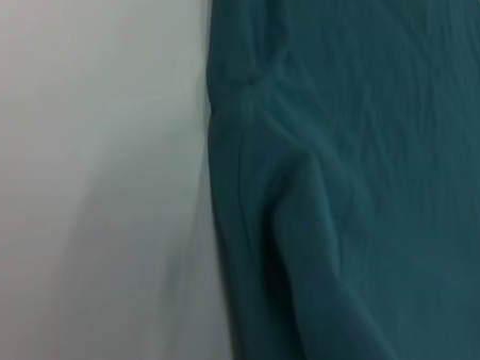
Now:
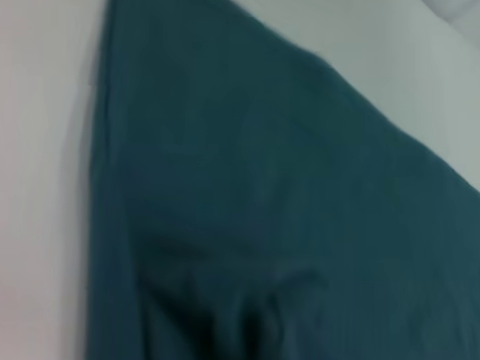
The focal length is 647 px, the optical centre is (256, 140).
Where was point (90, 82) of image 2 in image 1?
out of view
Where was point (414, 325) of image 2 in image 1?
[416, 78]
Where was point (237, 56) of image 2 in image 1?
out of view
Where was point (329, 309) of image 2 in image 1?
[366, 37]
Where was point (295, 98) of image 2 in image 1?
out of view
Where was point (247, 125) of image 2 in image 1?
out of view
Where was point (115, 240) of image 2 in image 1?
out of view
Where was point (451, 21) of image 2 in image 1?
out of view
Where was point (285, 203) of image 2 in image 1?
out of view
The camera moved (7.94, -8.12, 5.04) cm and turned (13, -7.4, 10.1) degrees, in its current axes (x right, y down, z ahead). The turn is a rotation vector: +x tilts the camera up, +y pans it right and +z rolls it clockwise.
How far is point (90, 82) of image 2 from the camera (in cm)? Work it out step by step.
Same point in image 1: out of view, so can't triangulate
Estimated depth ≈ 32.6 cm
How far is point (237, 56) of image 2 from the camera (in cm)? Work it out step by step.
Same point in image 1: out of view, so can't triangulate
Estimated depth ≈ 44.3 cm
